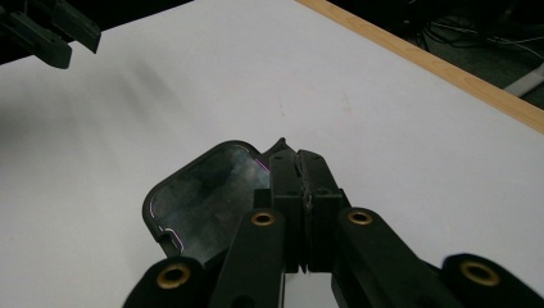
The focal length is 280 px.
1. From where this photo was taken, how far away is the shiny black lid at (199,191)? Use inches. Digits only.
6.0
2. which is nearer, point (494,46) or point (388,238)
point (388,238)
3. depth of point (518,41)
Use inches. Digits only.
57.1
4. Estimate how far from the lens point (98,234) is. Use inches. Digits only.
9.3
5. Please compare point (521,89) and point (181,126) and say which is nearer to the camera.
point (181,126)
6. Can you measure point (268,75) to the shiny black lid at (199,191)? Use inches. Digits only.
9.5
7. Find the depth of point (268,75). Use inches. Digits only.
14.1
